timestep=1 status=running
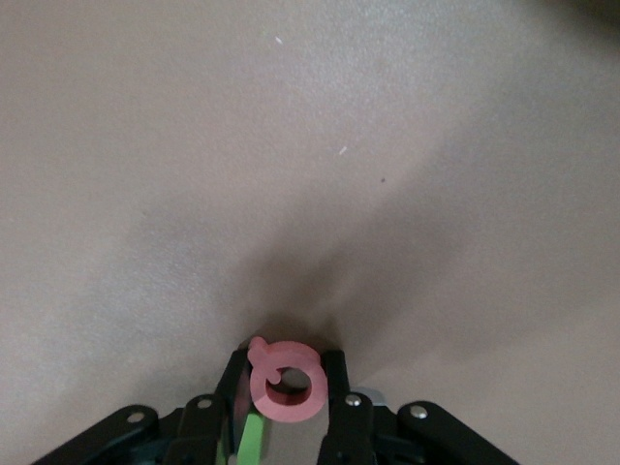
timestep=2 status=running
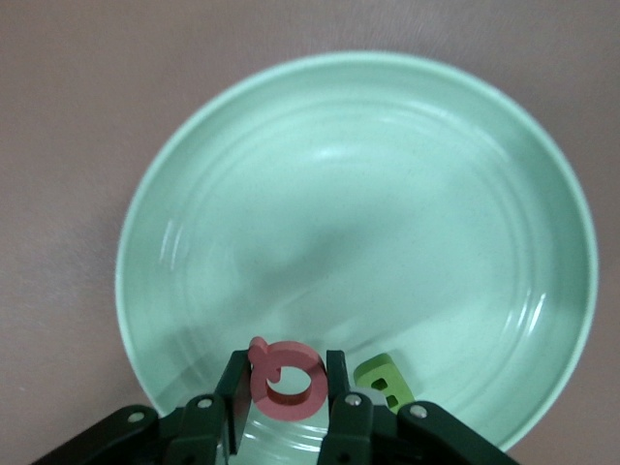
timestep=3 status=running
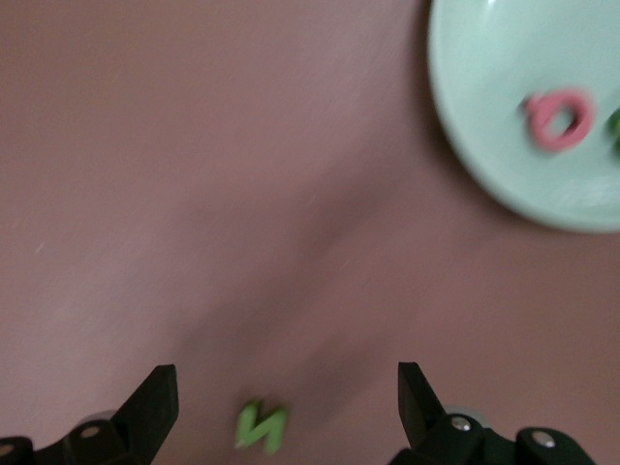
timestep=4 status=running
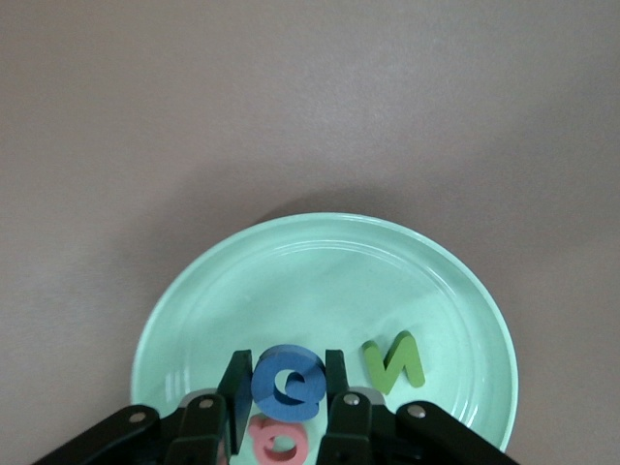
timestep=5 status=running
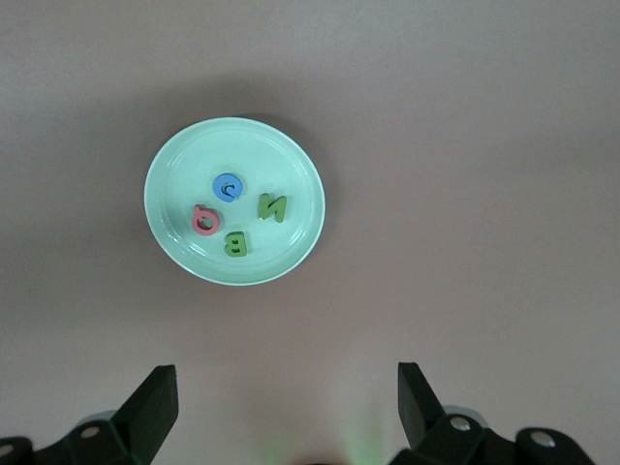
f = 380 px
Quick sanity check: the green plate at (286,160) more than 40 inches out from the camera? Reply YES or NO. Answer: NO
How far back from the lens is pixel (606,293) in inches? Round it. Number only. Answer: 20
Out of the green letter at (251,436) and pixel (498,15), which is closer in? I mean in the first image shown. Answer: pixel (498,15)
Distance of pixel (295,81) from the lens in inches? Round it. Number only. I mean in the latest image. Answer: 15
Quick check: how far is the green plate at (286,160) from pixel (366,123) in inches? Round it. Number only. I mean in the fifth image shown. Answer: 4
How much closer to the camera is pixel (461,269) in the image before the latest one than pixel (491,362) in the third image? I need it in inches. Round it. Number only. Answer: 3
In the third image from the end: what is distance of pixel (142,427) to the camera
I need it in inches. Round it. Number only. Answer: 5
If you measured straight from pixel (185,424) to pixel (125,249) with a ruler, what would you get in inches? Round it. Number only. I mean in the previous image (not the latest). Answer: 5
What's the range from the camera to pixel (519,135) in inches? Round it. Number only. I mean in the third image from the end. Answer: 8
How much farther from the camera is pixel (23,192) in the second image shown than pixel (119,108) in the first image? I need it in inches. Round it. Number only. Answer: 1
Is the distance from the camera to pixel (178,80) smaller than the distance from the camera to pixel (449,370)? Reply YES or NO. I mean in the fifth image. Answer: YES
